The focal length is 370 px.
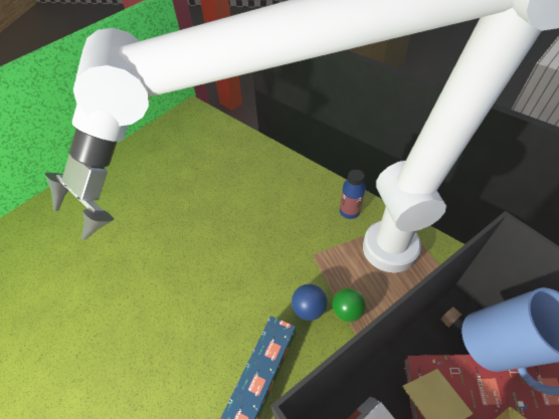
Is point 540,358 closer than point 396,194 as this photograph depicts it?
Yes

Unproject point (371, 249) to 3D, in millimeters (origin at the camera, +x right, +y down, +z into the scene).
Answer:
(172, 76, 703)

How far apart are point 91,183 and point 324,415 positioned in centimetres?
47.1

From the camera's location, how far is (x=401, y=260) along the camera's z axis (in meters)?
0.687

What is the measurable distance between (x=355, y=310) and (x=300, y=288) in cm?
9.8

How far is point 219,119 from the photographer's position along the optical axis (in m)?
1.022

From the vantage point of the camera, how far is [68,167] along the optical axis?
48.0cm

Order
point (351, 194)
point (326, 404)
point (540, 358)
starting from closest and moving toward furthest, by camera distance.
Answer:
point (540, 358) < point (326, 404) < point (351, 194)

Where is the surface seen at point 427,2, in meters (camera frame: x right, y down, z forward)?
(0.141, -0.197, 0.361)

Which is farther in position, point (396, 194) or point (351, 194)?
point (351, 194)

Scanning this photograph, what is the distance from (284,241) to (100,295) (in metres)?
0.372

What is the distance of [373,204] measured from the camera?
2.679 ft

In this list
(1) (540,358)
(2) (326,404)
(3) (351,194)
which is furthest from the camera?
(3) (351,194)

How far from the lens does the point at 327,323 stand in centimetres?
65.5

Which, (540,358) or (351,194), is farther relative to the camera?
(351,194)

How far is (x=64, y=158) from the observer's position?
88.3 cm

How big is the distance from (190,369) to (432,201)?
1.544 feet

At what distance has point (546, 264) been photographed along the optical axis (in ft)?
1.652

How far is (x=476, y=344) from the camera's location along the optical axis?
484 mm

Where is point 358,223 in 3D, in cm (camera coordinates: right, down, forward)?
(16.5, 3.0, 78.6)

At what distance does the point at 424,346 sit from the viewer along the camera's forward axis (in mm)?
622

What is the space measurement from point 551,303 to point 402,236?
0.763ft

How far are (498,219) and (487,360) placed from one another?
0.601 ft
